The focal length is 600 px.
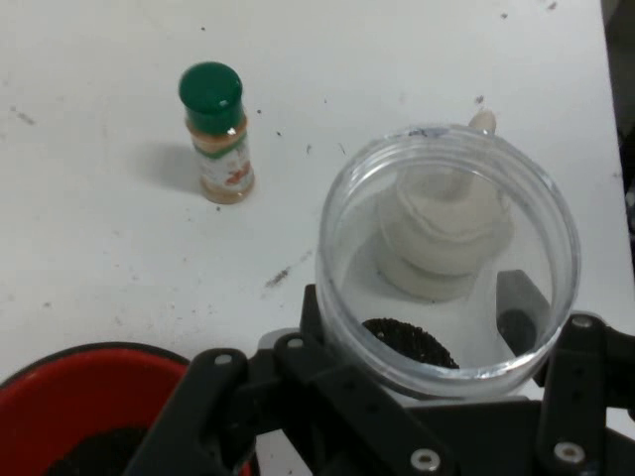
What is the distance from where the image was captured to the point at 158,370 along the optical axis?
1.025ft

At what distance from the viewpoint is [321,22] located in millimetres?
509

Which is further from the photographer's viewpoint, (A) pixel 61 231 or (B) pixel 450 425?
(A) pixel 61 231

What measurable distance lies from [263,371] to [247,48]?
0.401 m

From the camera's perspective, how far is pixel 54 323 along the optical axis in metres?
0.379

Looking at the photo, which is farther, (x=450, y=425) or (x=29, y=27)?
(x=29, y=27)

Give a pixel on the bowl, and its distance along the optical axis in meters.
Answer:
(90,397), 0.327 meters

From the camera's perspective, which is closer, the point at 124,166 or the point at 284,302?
the point at 284,302

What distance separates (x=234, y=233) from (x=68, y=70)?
7.76 inches

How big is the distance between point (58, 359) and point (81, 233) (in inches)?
4.87

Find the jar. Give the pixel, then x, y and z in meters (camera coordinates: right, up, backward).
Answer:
(448, 261), at (0.072, -0.013, -0.332)

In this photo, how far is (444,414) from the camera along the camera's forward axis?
0.117 metres

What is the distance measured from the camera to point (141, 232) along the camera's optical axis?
0.411 m

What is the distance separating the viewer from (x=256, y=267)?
0.402 meters

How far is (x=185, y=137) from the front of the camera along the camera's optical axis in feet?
1.474

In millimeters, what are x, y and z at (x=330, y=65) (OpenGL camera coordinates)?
(10, 139, -487)

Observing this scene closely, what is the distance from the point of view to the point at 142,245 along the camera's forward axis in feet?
1.334

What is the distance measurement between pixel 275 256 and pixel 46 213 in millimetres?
160

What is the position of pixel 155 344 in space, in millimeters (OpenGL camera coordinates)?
(-102, -67, -376)
